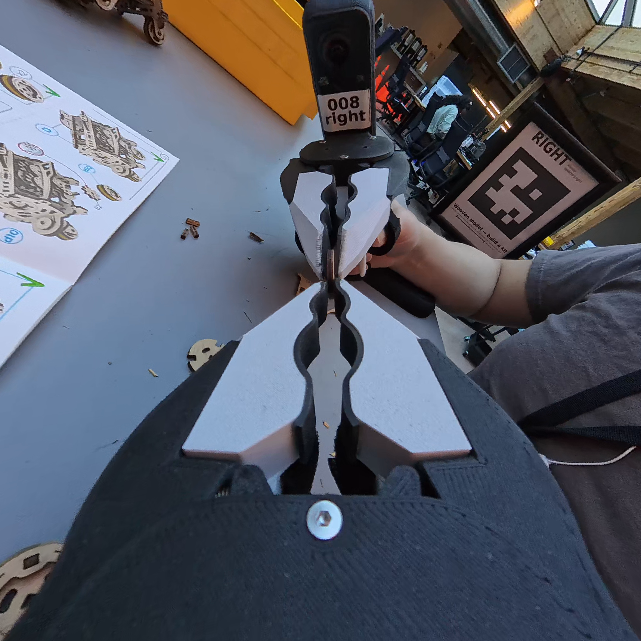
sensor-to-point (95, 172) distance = 7.4 inches
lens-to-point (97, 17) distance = 11.2 inches
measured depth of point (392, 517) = 2.0 inches
